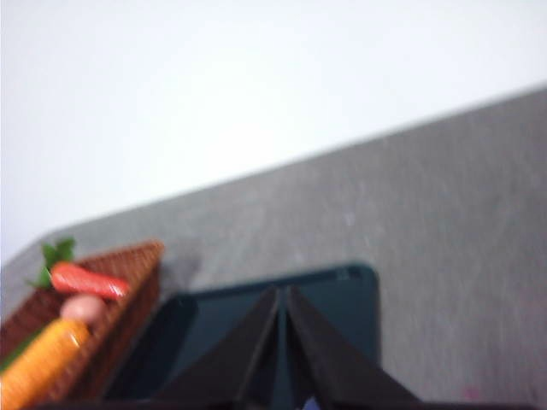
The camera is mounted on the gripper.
### corn visible?
Yes.

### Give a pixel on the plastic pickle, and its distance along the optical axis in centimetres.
I can't see the plastic pickle here.

### What's the camera's distance to the point at (94,196)? Answer in centimetres.
Depth: 94.0 cm.

### Need depth of the point at (106,114) from the camera. Answer in centimetres.
82.4 cm from the camera.

